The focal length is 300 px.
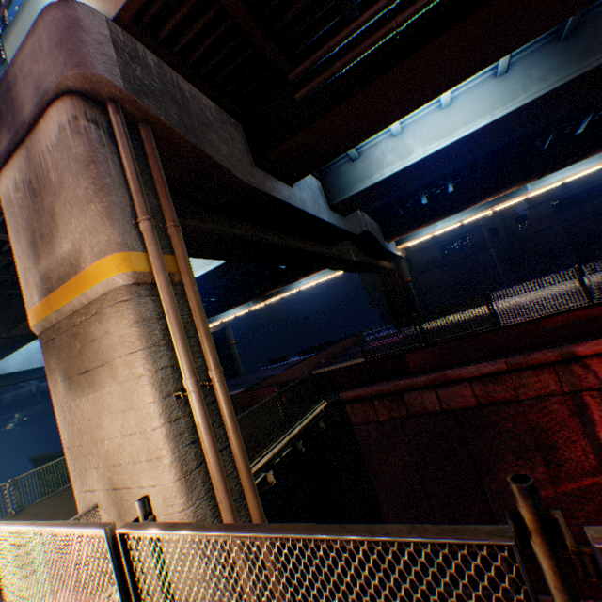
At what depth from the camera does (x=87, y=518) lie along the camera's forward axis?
492cm

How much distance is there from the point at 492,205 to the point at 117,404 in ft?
92.9

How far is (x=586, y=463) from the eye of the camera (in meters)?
9.20

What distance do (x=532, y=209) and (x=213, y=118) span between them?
4142 cm

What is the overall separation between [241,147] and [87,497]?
8194mm

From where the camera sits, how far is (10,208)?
5863 mm

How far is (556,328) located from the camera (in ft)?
31.1

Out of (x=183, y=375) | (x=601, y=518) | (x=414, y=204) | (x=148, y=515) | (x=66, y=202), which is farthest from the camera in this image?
(x=414, y=204)

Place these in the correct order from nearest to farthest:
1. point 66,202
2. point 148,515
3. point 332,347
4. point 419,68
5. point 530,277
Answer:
point 148,515 < point 66,202 < point 419,68 < point 332,347 < point 530,277

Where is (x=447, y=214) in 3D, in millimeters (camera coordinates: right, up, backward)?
(10516, 6188, -21641)

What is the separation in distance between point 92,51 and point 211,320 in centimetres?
3546

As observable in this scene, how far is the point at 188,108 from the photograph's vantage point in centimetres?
639

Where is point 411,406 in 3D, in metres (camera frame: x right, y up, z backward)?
(4.19, -4.02, -11.42)

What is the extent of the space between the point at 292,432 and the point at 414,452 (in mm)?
5021

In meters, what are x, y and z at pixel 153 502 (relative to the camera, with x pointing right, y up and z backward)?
(-2.17, -2.98, -4.44)

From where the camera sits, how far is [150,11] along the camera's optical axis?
5.63m

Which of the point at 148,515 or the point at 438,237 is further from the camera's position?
the point at 438,237

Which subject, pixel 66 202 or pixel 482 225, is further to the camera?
pixel 482 225

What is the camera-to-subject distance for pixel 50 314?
5.39 m

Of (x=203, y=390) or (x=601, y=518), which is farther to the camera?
(x=601, y=518)

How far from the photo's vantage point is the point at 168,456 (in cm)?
436

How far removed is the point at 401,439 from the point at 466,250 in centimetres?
3439

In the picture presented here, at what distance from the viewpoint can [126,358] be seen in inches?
180
